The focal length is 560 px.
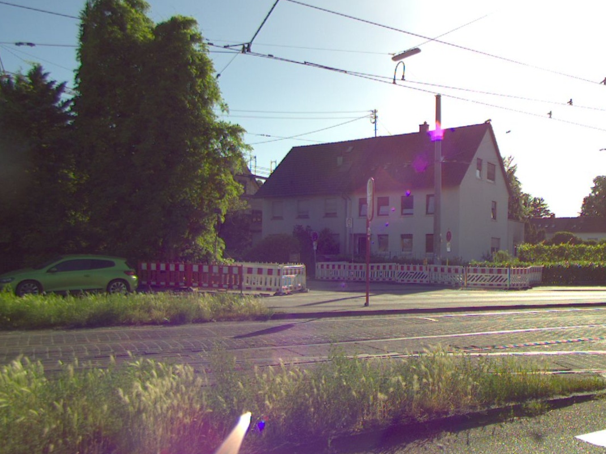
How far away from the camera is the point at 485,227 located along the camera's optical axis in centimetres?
4167

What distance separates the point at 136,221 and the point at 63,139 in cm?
439

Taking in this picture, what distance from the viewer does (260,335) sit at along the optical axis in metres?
9.70

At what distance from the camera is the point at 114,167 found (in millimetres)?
24601

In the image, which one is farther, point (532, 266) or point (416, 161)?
point (416, 161)

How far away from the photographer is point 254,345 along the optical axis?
8753 millimetres

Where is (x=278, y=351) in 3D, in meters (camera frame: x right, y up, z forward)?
(-0.34, -1.73, 8.03)

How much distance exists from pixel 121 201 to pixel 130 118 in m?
3.44

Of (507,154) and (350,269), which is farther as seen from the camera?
(507,154)

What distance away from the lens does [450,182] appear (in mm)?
38226

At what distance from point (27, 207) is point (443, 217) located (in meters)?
26.0

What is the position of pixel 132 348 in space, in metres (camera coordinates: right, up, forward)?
(-2.47, -1.72, 8.41)

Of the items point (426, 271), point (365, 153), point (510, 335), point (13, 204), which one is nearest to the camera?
point (510, 335)

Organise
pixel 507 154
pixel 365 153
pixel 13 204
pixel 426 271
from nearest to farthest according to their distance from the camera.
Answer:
pixel 13 204, pixel 426 271, pixel 365 153, pixel 507 154

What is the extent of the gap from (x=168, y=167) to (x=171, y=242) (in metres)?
2.98

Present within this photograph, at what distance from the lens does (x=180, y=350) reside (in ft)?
27.4

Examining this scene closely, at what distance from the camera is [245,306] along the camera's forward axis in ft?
43.7

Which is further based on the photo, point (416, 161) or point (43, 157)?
point (416, 161)

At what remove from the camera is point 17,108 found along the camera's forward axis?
23.7 meters

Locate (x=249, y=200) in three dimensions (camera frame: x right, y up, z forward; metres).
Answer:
(-5.58, 2.67, 60.76)

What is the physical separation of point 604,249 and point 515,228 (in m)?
8.44

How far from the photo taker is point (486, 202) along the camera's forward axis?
41.9m

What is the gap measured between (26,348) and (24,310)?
3362mm
